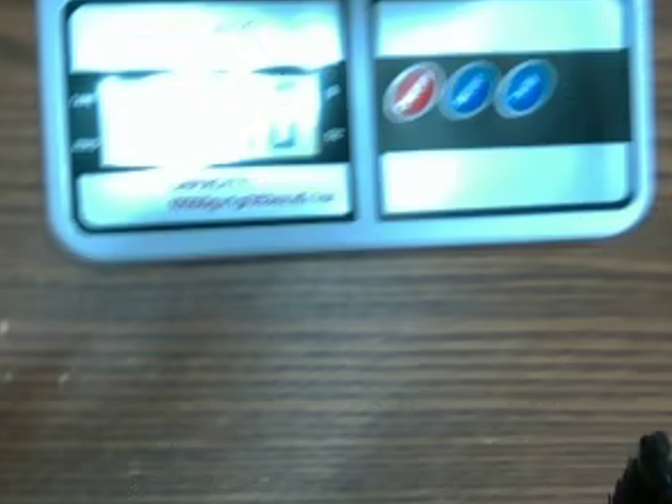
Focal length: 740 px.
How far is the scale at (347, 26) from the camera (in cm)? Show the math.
Real span: about 15.1 cm
Edges: (41, 41), (649, 21)
Span in the image = sqrt((649 - 41)^2 + (41 - 21)^2) = 608 px
Distance from the camera = focal length * real span / span in the image = 740 * 15.1 / 608 = 18.4 cm
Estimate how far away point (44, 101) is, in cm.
17.5
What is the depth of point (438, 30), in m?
0.183
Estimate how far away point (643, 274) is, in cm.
20.3
